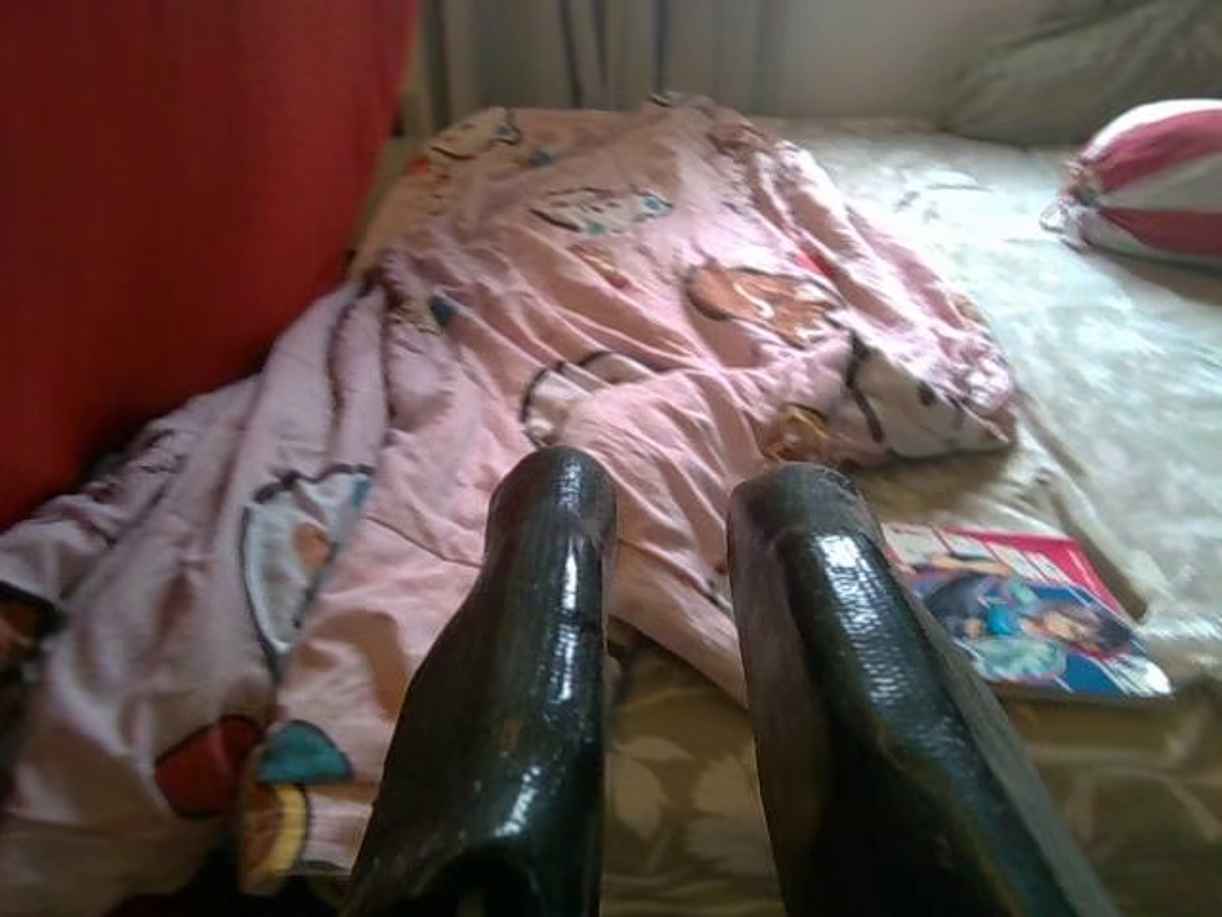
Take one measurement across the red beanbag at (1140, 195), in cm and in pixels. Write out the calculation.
Physical size ≈ 19.1 cm
Edges: (1140, 107), (1140, 253)
Size in the image = 253 - 107 = 146 px
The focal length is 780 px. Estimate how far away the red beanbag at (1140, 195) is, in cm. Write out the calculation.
Distance from the camera = focal length · physical size / size in the image = 780 · 19.1 / 146 = 102.0 cm
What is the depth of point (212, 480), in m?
0.512
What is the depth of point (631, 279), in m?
0.912
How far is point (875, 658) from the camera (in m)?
0.062
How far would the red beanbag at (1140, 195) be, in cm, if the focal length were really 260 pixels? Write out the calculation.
Distance from the camera = focal length · physical size / size in the image = 260 · 19.1 / 146 = 34.0 cm
